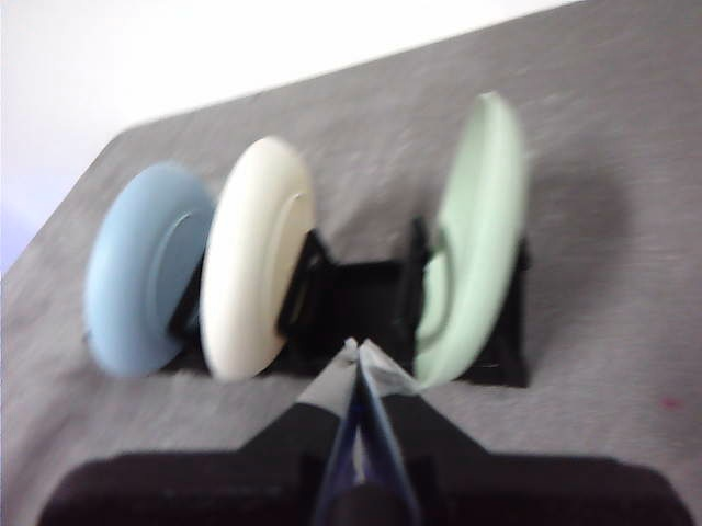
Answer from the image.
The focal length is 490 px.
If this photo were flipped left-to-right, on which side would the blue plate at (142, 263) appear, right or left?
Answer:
Right.
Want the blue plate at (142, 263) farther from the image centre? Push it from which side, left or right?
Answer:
Right.
